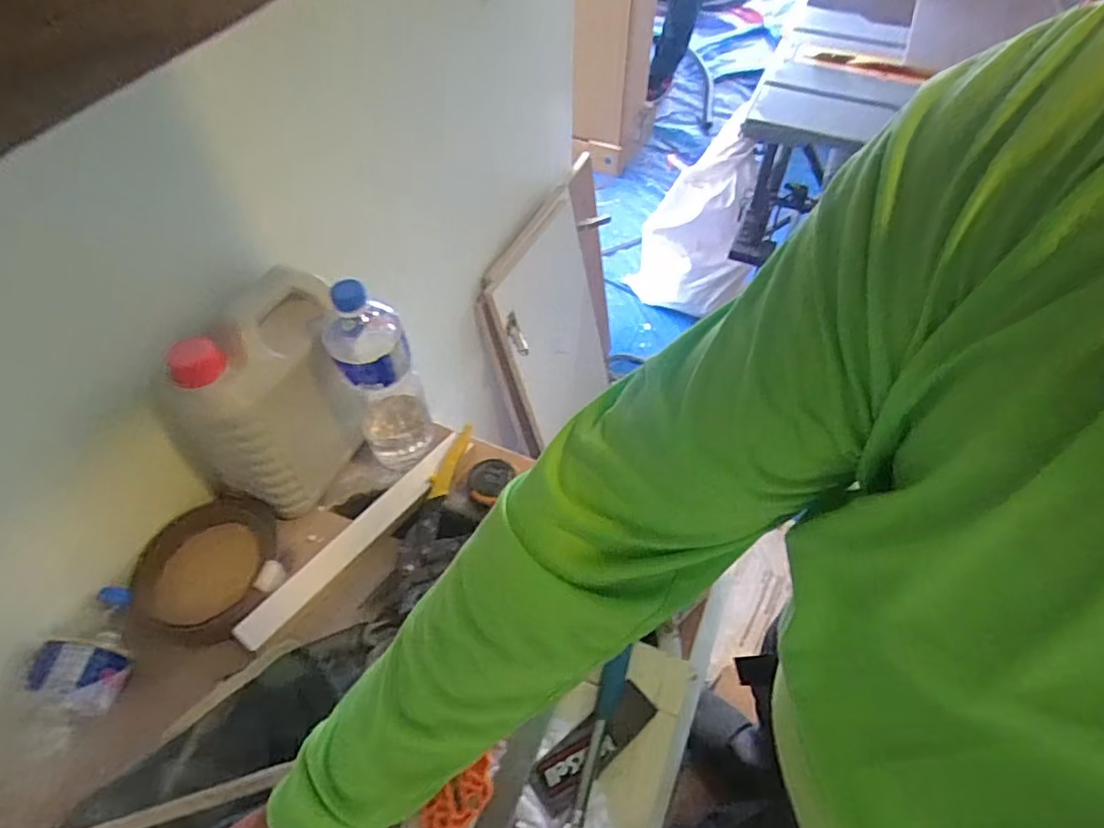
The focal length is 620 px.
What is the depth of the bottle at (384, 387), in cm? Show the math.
Edges: (337, 281), (417, 461)
True size ~ 21.3 cm
Apparent size = sqrt((417 - 337)**2 + (461 - 281)**2) = 197 px
Distance = focal length * true size / apparent size = 620 * 21.3 / 197 = 67.0 cm
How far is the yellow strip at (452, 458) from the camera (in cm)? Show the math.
Edges: (467, 425), (434, 500)
True size ~ 9.6 cm
Apparent size = sqrt((467 - 434)**2 + (500 - 425)**2) = 82 px
Distance = focal length * true size / apparent size = 620 * 9.6 / 82 = 72.6 cm
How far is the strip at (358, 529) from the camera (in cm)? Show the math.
Edges: (237, 639), (455, 435)
True size ~ 32.6 cm
Apparent size = sqrt((455 - 237)**2 + (639 - 435)**2) = 299 px
Distance = focal length * true size / apparent size = 620 * 32.6 / 299 = 67.6 cm
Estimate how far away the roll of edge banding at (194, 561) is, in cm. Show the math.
Edges: (206, 502), (205, 645)
True size ~ 15.0 cm
Apparent size = sqrt((206 - 205)**2 + (645 - 502)**2) = 143 px
Distance = focal length * true size / apparent size = 620 * 15.0 / 143 = 65.0 cm
